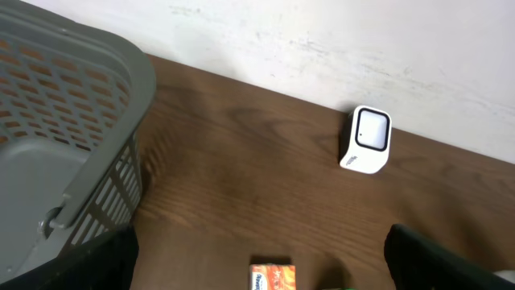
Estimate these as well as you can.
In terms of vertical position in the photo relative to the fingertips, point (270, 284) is further down.
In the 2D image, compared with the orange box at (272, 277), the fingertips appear higher.
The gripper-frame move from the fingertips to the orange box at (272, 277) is 2.0 cm right, 29.0 cm down and 20.2 cm forward.
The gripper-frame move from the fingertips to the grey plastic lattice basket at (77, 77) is 20.4 cm left, 1.2 cm up and 22.3 cm forward.
